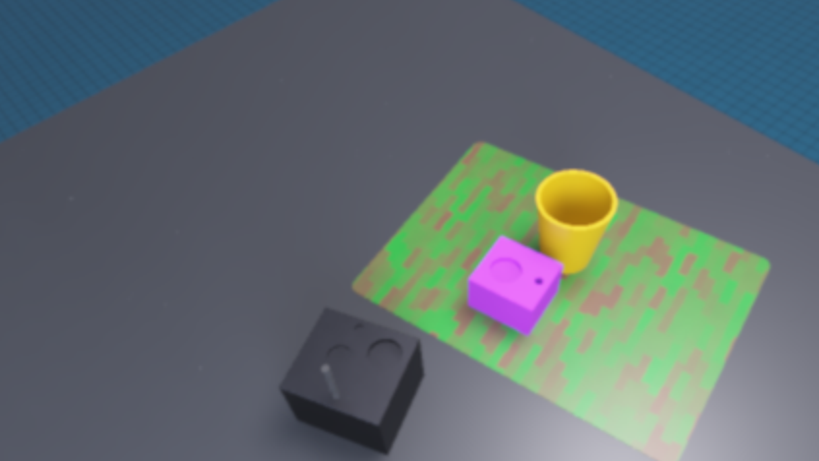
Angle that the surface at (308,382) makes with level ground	0°
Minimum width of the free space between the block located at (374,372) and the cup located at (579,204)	0.17 m
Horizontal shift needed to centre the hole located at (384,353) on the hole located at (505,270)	0.15 m
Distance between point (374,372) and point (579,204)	0.29 m
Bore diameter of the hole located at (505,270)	0.03 m
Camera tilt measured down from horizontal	50°
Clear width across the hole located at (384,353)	0.03 m
